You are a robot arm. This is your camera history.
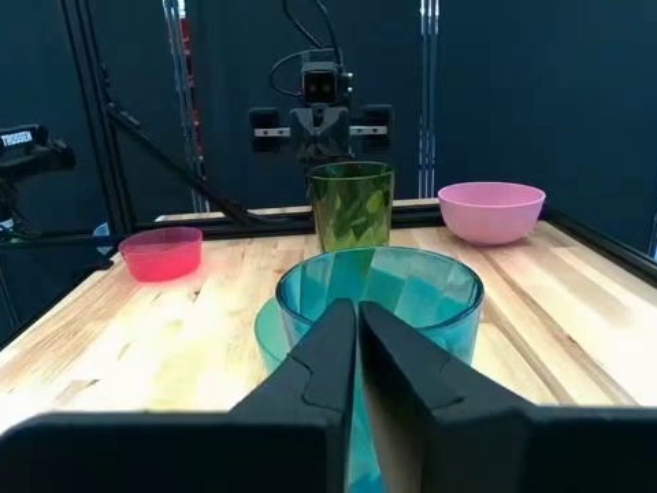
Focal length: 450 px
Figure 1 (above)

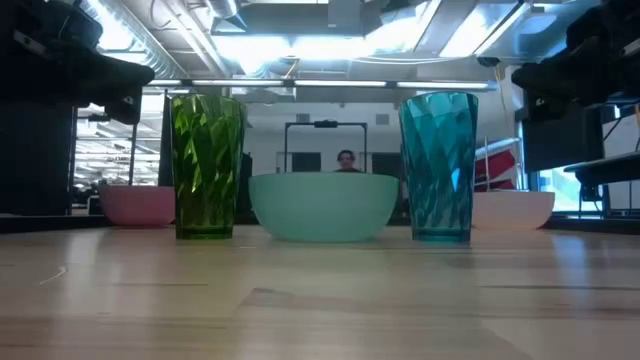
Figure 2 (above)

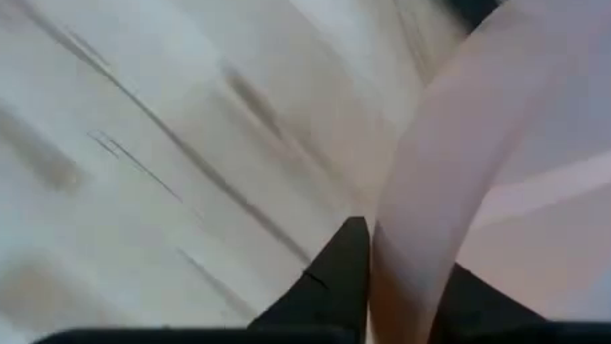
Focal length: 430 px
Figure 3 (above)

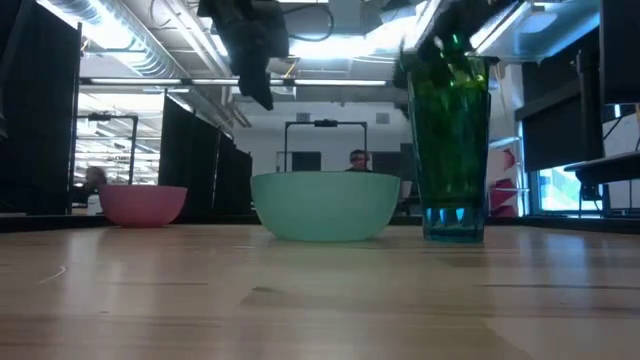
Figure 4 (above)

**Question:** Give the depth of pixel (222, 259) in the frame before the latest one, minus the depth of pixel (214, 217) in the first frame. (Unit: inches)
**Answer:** -23.6 inches

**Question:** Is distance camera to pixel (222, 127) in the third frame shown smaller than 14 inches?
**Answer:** yes

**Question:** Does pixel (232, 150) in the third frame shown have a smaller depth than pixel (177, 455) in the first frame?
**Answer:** no

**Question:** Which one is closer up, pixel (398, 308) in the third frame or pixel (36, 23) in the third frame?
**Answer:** pixel (398, 308) in the third frame

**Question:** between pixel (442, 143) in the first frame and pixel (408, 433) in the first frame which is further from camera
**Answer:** pixel (442, 143) in the first frame

